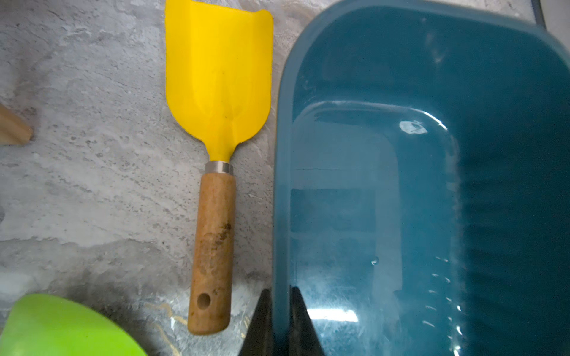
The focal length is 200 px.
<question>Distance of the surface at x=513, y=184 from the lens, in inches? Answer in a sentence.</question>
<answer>The surface at x=513, y=184 sits about 4.6 in away.</answer>
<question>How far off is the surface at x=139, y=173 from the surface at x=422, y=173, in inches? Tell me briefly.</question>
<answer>7.6 in</answer>
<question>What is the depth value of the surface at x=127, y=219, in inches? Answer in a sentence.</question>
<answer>That's 4.9 in.</answer>
